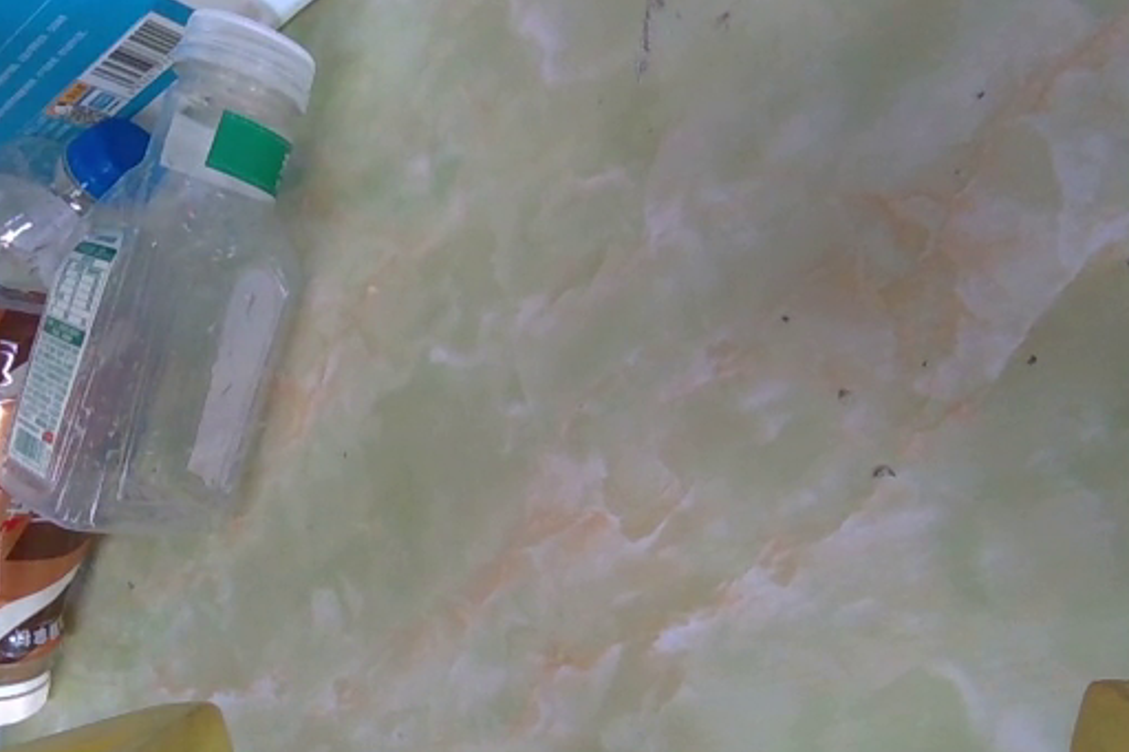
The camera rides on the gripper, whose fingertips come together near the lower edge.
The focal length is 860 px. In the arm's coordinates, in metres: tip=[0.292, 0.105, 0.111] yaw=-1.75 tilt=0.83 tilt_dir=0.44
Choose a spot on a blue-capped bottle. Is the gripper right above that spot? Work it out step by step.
Blue-capped bottle: at (23, 199)
Where the gripper would land: (910, 655)
Error right in the picture ≈ -0.303 m
Error up in the picture ≈ 0.162 m
Picture right, in the arm's axes = (cos(yaw), sin(yaw)) = (cos(-1.75), sin(-1.75)) = (-0.178, -0.984)
Picture up, in the arm's axes = (-sin(yaw), cos(yaw)) = (0.984, -0.178)
Move = error right × picture right + error up × picture up = -0.303 × (-0.178, -0.984) + 0.162 × (0.984, -0.178) = (0.213, 0.269) m
Goal = tip + move = (0.292, 0.105) + (0.213, 0.269) = (0.505, 0.374) m
Distance to move = √(0.213² + 0.269²) = 0.343 m
Lined up (within 0.02 m)? 0.343 ≥ 0.02, so no
